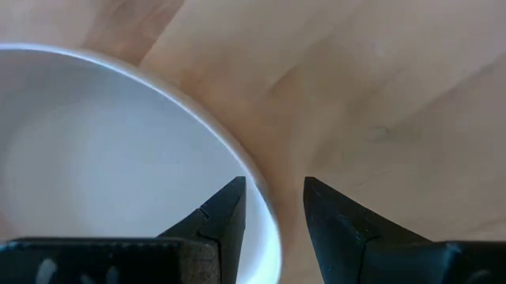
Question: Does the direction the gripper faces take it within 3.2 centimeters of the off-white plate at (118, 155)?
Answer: no

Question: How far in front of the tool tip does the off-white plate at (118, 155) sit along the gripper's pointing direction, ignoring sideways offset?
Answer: 2.0 centimeters

